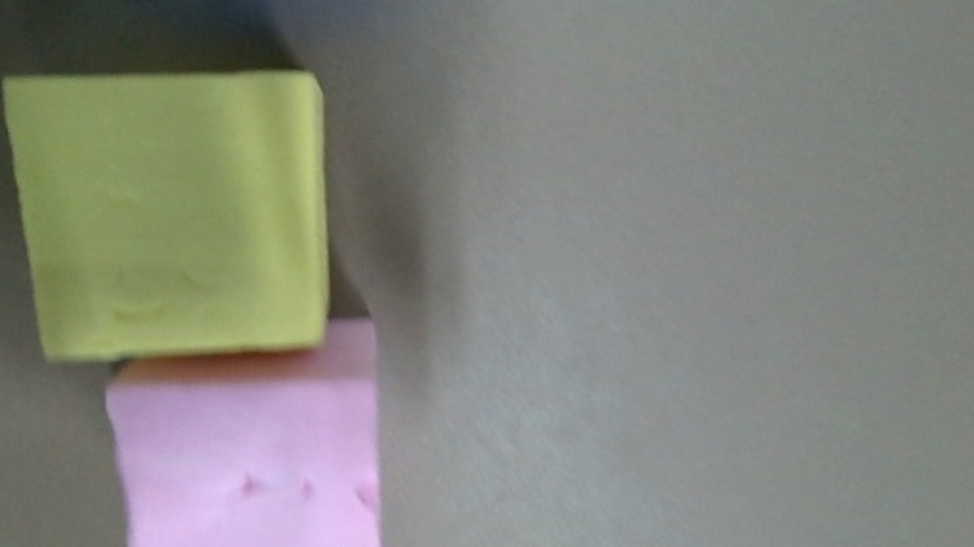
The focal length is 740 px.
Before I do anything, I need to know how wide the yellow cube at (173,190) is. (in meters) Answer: around 0.062 meters
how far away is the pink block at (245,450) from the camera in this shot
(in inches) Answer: around 6.7 inches
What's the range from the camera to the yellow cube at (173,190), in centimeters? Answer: around 15.4 centimeters
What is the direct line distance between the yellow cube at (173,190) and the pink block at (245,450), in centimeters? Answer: around 5.9 centimeters
